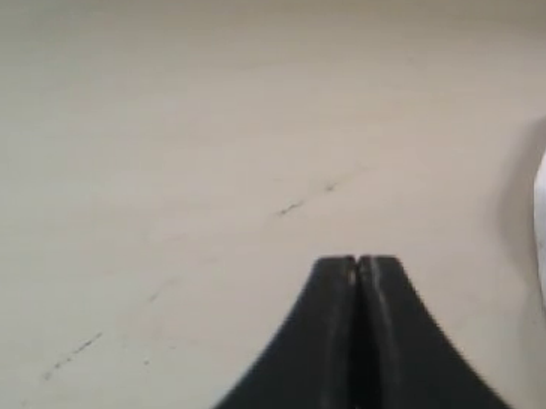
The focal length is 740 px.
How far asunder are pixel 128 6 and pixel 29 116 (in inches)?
5.77

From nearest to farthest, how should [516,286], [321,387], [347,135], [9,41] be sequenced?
[321,387] → [516,286] → [347,135] → [9,41]

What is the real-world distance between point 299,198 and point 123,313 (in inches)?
4.03

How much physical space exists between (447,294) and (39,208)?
22.3 cm

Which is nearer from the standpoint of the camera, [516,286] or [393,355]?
[393,355]

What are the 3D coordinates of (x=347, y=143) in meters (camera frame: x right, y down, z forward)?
(0.042, -0.035, 0.419)

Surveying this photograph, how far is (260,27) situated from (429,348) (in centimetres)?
47.0

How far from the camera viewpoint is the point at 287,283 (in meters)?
0.349

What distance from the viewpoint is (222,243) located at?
1.231 feet

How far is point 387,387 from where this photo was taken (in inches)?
3.20

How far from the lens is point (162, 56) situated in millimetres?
521

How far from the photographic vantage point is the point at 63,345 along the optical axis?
345 mm

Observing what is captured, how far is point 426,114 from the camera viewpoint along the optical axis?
1.405ft

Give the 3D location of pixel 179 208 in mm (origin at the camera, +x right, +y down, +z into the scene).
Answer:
(-49, 2, 399)

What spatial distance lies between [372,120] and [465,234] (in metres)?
0.106

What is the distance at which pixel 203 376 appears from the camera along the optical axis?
32.0 centimetres

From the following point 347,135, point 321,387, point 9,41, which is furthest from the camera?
point 9,41

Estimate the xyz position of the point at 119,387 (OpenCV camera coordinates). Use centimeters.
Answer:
(-6.2, 7.3, 32.4)

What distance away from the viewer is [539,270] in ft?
1.080

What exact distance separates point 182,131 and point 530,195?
0.207m

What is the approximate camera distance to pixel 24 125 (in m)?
0.479

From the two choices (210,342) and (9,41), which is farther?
(9,41)

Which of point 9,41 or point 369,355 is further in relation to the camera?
point 9,41
